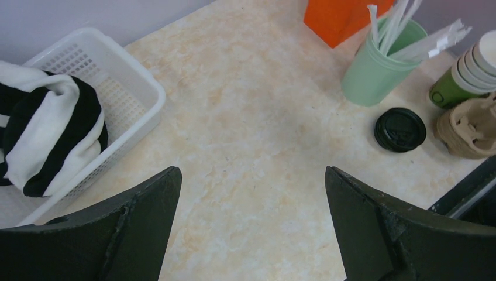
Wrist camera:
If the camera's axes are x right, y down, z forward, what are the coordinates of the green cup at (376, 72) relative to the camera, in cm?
(23.4, -12.7, 47.3)
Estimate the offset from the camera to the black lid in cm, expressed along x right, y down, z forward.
(30.5, -1.5, 51.6)
